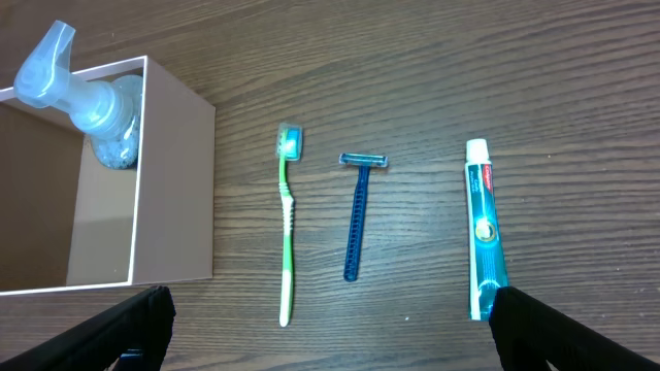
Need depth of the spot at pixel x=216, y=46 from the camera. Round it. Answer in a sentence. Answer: I'd estimate 0.40 meters.
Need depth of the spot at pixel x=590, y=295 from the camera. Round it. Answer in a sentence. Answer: I'd estimate 0.25 meters.
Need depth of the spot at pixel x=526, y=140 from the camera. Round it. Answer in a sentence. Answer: I'd estimate 0.29 meters.
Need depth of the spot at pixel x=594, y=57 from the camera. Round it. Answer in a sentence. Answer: I'd estimate 0.29 meters.
